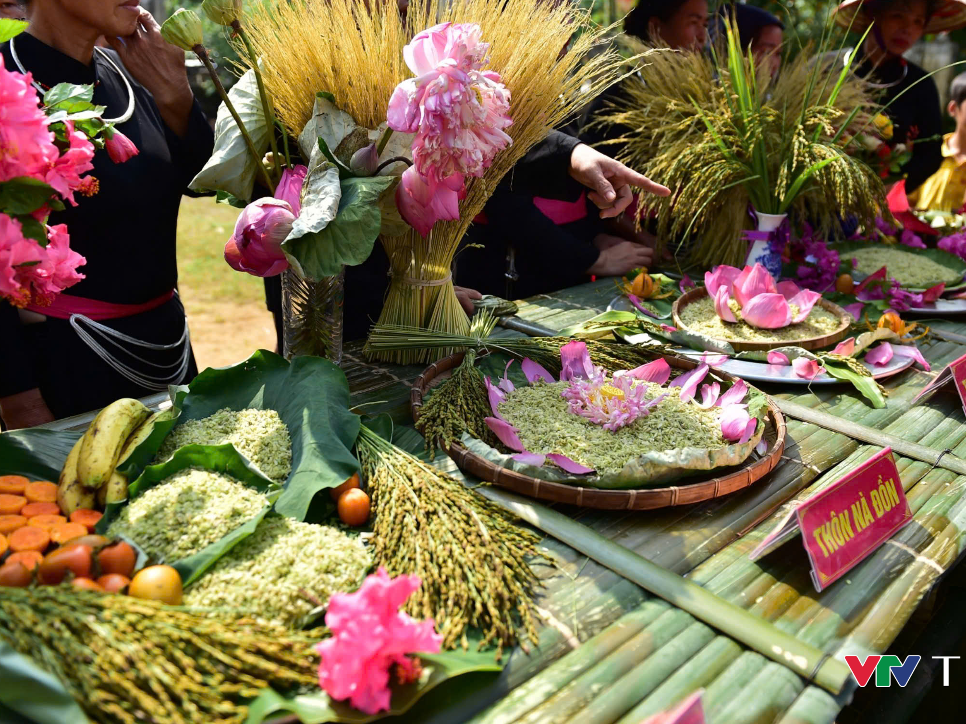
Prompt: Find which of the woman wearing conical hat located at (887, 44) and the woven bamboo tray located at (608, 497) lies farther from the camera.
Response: The woman wearing conical hat.

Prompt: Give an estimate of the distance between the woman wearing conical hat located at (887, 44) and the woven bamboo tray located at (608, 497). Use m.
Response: About 2.294m.

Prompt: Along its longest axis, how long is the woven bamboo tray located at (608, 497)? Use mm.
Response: About 502mm.

